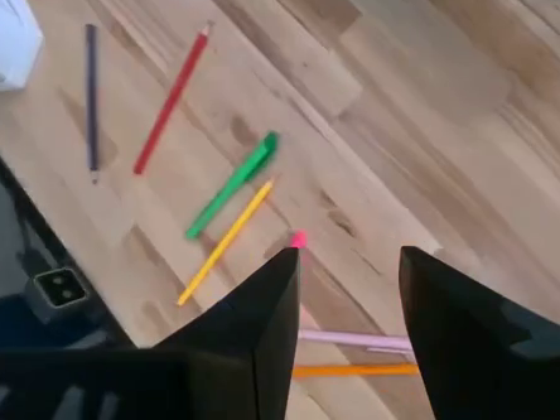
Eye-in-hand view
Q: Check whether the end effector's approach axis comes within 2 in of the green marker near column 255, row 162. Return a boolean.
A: false
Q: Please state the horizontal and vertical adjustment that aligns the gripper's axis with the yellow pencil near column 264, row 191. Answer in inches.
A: 2.3 to the left; 3.0 down
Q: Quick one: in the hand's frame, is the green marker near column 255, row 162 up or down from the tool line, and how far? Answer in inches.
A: 2.0 down
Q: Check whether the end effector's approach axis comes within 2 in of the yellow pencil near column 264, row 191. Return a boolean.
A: false
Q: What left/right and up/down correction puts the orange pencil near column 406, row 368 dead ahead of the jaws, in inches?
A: 2.7 to the right; 8.2 down
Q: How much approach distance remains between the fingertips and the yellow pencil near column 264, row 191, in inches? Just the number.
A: 10.5
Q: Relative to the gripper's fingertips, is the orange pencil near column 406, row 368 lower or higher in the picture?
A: lower
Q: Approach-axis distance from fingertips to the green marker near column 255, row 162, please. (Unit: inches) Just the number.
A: 10.7
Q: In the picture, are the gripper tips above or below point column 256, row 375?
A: above
